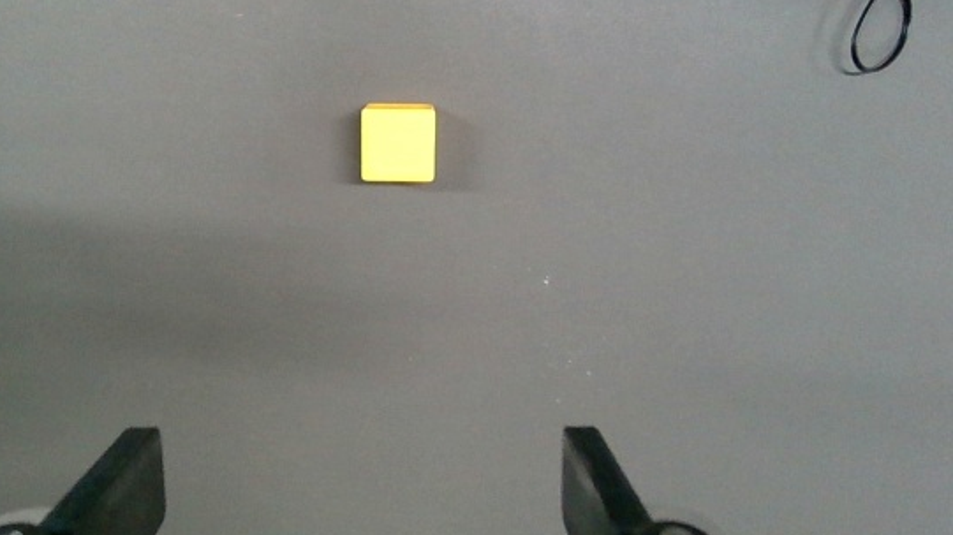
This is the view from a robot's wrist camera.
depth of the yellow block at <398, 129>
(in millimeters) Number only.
463
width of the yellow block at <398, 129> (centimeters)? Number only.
4.9
